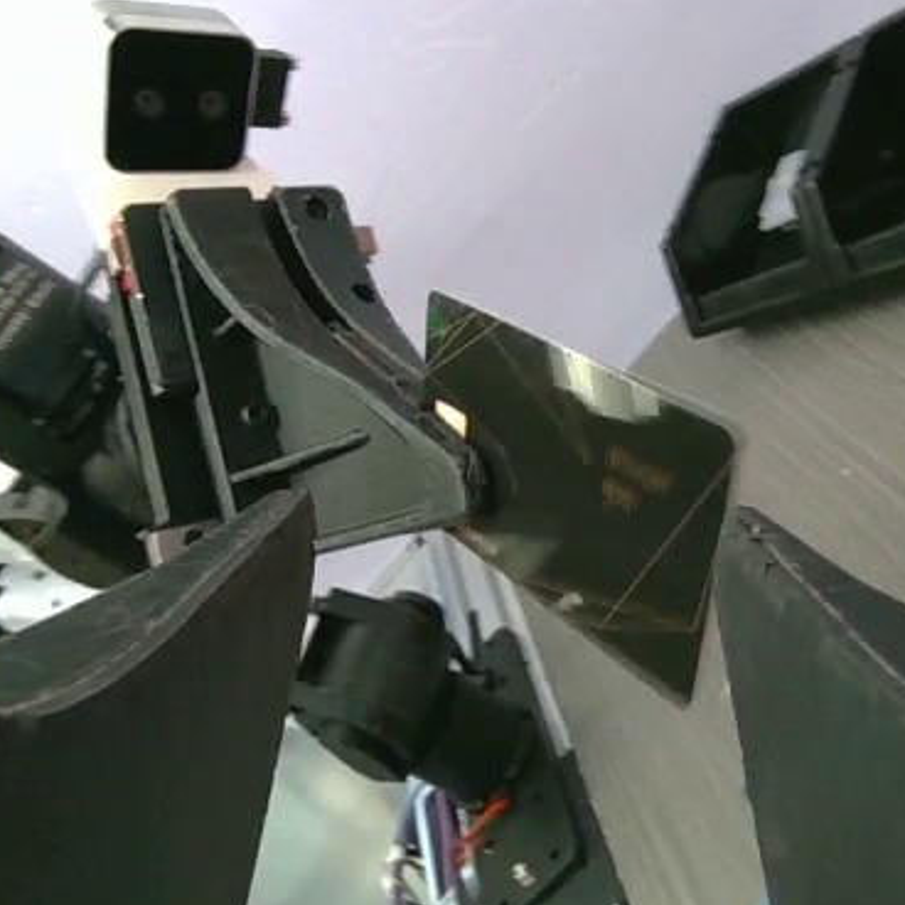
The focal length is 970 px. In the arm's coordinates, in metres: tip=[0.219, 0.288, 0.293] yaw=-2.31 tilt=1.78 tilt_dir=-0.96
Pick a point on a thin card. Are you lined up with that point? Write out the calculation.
Thin card: pixel (603, 515)
Where the gripper would land if it went straight down: (676, 647)
Gap right in the picture ≈ 0.000 m
Gap up in the picture ≈ 0.021 m
Picture right, in the arm's axes = (cos(yaw), sin(yaw)) = (cos(-2.31), sin(-2.31)) = (-0.674, -0.739)
Picture up, in the arm's axes = (-sin(yaw), cos(yaw)) = (0.739, -0.674)
Move = gap right × picture right + gap up × picture up = 0.000 × (-0.674, -0.739) + 0.021 × (0.739, -0.674) = (0.016, -0.014) m
Target = tip + move = (0.219, 0.288) + (0.016, -0.014) = (0.235, 0.274) m
Length of the move = √(0.016² + (-0.014)²) = 0.021 m
Lined up (within 0.02 m)? 0.021 ≥ 0.02, so no
